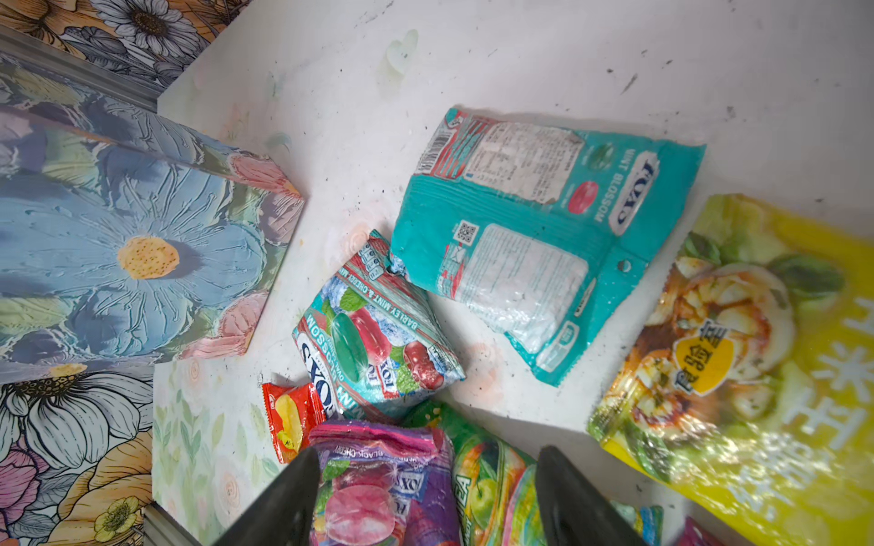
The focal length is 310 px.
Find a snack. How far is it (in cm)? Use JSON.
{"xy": [535, 236], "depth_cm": 16.1}
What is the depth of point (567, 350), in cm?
16.4
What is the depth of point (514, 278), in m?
0.163
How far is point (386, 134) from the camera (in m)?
0.267
